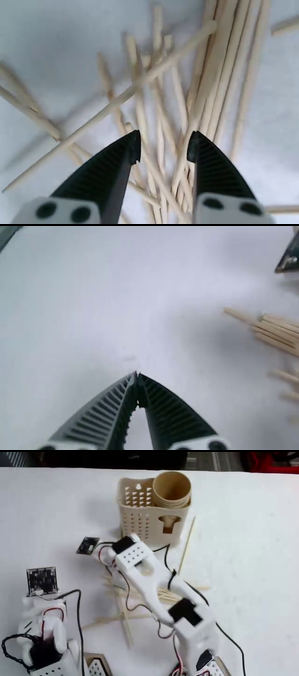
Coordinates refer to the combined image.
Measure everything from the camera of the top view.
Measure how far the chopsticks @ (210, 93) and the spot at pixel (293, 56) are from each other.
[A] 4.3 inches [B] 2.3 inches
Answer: B
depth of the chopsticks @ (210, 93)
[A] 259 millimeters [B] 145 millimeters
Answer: B
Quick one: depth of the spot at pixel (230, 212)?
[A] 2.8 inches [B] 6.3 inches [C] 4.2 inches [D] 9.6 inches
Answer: A
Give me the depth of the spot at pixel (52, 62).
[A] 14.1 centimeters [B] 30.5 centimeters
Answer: A
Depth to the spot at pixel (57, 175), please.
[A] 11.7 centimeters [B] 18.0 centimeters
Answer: B
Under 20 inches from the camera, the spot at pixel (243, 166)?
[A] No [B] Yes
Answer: B
